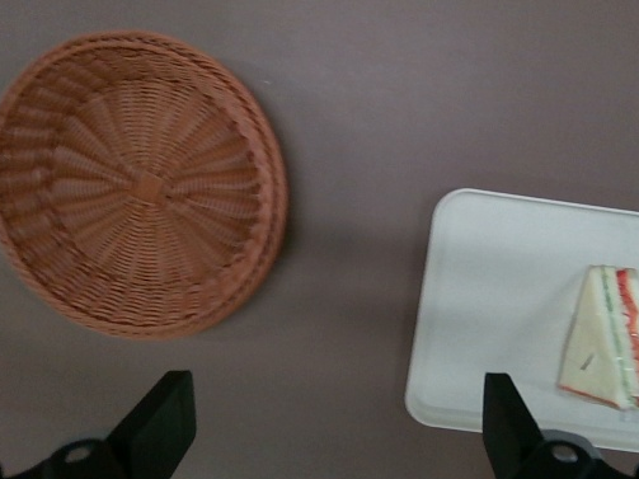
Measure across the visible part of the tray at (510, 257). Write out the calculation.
Actual span ≈ 25.2 cm
Edge pixels: (582, 434), (613, 210)
Span in the image = √((613 − 582)² + (434 − 210)²) = 226 px
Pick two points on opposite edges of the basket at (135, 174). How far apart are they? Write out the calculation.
Actual span ≈ 28.9 cm
Edge pixels: (135, 32), (135, 337)
Span in the image = 337 − 32 = 305 px
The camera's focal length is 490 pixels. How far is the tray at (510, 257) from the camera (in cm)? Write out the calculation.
Distance = focal length × actual span / span in the image = 490 × 25.2 / 226 = 54.6 cm
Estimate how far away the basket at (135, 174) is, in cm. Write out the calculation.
Distance = focal length × actual span / span in the image = 490 × 28.9 / 305 = 46.4 cm
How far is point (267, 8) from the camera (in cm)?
48.6
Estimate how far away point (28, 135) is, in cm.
47.7
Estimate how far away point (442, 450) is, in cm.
55.5
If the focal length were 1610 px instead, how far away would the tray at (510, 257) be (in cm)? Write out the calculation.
Distance = focal length × actual span / span in the image = 1610 × 25.2 / 226 = 179.5 cm
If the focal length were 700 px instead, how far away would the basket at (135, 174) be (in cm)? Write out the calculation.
Distance = focal length × actual span / span in the image = 700 × 28.9 / 305 = 66.3 cm
